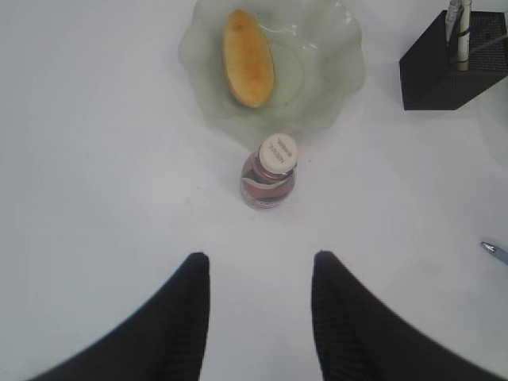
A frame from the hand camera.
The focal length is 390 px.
wrist-cam gripper alignment to the pen holder at (434,85):
Right by 19.9 centimeters and up by 1.0 centimeters
in-plane offset from the gripper's centerline to the bread at (246,48):
Left by 1.4 centimeters and up by 5.0 centimeters
